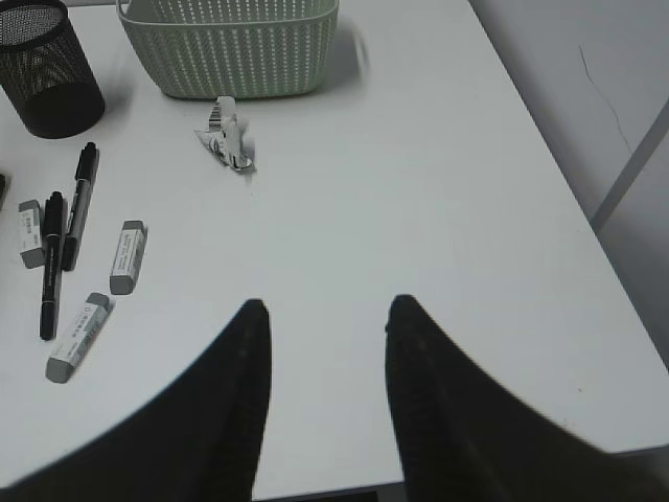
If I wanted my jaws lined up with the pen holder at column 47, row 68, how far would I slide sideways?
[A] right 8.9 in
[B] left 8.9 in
B
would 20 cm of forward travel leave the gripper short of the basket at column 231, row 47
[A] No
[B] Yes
B
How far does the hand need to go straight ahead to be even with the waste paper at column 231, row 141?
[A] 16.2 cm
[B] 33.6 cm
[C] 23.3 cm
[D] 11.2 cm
B
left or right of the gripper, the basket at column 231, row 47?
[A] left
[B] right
A
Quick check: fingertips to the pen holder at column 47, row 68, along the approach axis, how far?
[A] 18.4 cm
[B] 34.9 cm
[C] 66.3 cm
B
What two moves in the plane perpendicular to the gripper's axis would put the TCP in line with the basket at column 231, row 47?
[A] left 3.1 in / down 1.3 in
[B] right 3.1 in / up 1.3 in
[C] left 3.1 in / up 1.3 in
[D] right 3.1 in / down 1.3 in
C
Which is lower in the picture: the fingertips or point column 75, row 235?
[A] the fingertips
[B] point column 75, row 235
A
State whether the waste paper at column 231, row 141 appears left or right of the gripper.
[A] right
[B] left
B
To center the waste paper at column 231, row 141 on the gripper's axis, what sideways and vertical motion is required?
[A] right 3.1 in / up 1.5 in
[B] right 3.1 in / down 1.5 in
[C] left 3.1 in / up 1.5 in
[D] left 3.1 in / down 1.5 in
D
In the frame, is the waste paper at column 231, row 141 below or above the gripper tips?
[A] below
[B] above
B
